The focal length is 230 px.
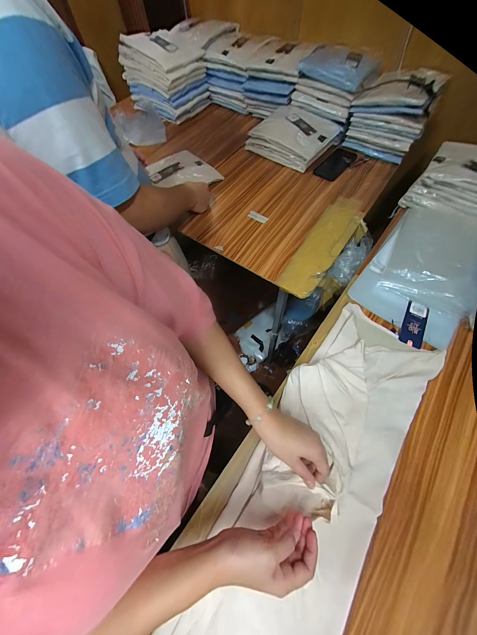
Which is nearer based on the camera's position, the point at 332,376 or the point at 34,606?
the point at 34,606

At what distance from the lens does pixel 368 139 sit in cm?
79.5

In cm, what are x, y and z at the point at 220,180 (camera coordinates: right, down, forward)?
(-6.1, -47.5, 79.6)

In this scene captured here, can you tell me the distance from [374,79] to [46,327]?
1198 millimetres

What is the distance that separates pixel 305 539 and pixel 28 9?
2.284 ft

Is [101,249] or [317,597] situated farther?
[317,597]

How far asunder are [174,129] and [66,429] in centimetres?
126.6

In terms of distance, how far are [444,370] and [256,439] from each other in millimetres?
401

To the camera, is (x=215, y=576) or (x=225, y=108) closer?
(x=215, y=576)

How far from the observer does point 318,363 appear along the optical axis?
0.44 m

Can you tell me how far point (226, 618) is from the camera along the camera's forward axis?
33.0 centimetres

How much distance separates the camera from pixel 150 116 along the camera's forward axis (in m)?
1.00

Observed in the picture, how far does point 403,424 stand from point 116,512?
46.6 cm

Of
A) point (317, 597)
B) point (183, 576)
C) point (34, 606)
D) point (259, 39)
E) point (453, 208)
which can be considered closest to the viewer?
point (34, 606)

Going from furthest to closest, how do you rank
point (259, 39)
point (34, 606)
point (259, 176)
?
point (259, 39) > point (259, 176) > point (34, 606)

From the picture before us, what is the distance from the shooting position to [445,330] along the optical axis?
19.80 inches

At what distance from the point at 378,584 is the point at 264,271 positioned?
0.60 m

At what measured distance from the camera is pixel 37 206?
136 millimetres

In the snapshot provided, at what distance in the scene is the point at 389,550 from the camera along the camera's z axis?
0.35 meters

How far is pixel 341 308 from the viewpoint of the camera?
1.797 ft

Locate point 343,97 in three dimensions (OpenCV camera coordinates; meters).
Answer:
(0.362, -0.756, 0.792)

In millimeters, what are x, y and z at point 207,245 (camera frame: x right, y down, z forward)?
(-89, -207, 667)

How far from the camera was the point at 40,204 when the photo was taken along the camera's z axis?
0.14 metres
